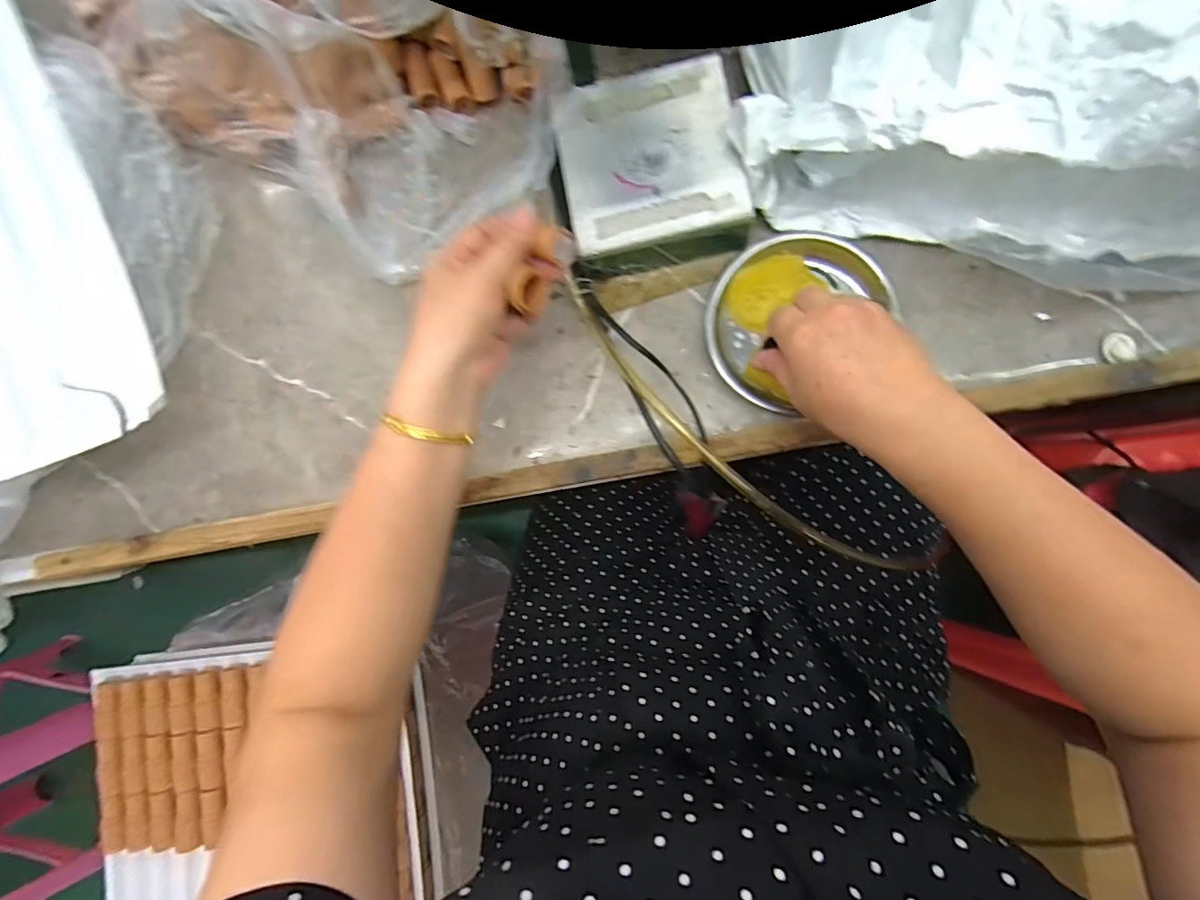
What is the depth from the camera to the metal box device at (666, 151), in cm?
37.5
